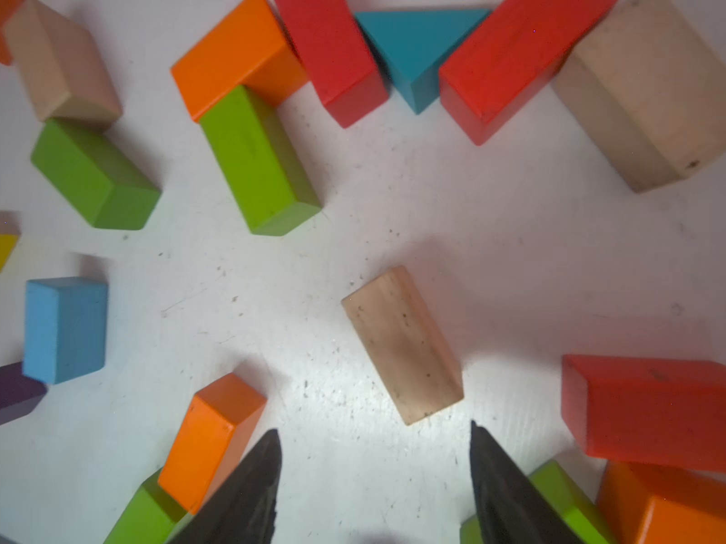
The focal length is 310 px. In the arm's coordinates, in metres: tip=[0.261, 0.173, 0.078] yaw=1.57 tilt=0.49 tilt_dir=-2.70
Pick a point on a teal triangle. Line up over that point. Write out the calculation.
Teal triangle: pixel (415, 38)
Spot straight below the gripper: (404, 391)
Offset right in the picture ≈ 0.006 m
Offset up in the picture ≈ 0.140 m
Picture right, in the arm's axes = (cos(yaw), sin(yaw)) = (cos(1.57), sin(1.57)) = (0.001, 1.000)
Picture up, in the arm's axes = (-sin(yaw), cos(yaw)) = (-1.000, 0.001)
Move = offset right × picture right + offset up × picture up = 0.006 × (0.001, 1.000) + 0.140 × (-1.000, 0.001) = (-0.140, 0.006) m
Goal = tip + move = (0.261, 0.173) + (-0.140, 0.006) = (0.121, 0.179) m
Length of the move = √((-0.140)² + 0.006²) = 0.140 m
Already lined up (within 0.02 m)? 0.140 ≥ 0.02, so no
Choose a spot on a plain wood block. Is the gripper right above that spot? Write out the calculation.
Plain wood block: pixel (412, 357)
Spot straight below the gripper: (404, 391)
Offset right in the picture ≈ 0.004 m
Offset up in the picture ≈ 0.014 m
Picture right, in the arm's axes = (cos(yaw), sin(yaw)) = (cos(1.57), sin(1.57)) = (0.001, 1.000)
Picture up, in the arm's axes = (-sin(yaw), cos(yaw)) = (-1.000, 0.001)
Move = offset right × picture right + offset up × picture up = 0.004 × (0.001, 1.000) + 0.014 × (-1.000, 0.001) = (-0.014, 0.004) m
Goal = tip + move = (0.261, 0.173) + (-0.014, 0.004) = (0.247, 0.177) m
Length of the move = √((-0.014)² + 0.004²) = 0.015 m
Lined up (within 0.02 m)? 0.015 < 0.02, so yes
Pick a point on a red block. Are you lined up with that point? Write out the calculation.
Red block: pixel (688, 414)
Spot straight below the gripper: (404, 391)
Offset right in the picture ≈ 0.104 m
Offset up in the picture ≈ 0.003 m
Picture right, in the arm's axes = (cos(yaw), sin(yaw)) = (cos(1.57), sin(1.57)) = (0.001, 1.000)
Picture up, in the arm's axes = (-sin(yaw), cos(yaw)) = (-1.000, 0.001)
Move = offset right × picture right + offset up × picture up = 0.104 × (0.001, 1.000) + 0.003 × (-1.000, 0.001) = (-0.003, 0.104) m
Goal = tip + move = (0.261, 0.173) + (-0.003, 0.104) = (0.258, 0.277) m
Length of the move = √((-0.003)² + 0.104²) = 0.104 m
Lined up (within 0.02 m)? 0.104 ≥ 0.02, so no
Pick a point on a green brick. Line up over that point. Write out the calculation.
Green brick: pixel (264, 172)
Spot straight below the gripper: (404, 391)
Offset right in the picture ≈ -0.066 m
Offset up in the picture ≈ 0.093 m
Picture right, in the arm's axes = (cos(yaw), sin(yaw)) = (cos(1.57), sin(1.57)) = (0.001, 1.000)
Picture up, in the arm's axes = (-sin(yaw), cos(yaw)) = (-1.000, 0.001)
Move = offset right × picture right + offset up × picture up = -0.066 × (0.001, 1.000) + 0.093 × (-1.000, 0.001) = (-0.093, -0.066) m
Goal = tip + move = (0.261, 0.173) + (-0.093, -0.066) = (0.168, 0.107) m
Length of the move = √((-0.093)² + (-0.066)²) = 0.114 m
Already lined up (within 0.02 m)? 0.114 ≥ 0.02, so no
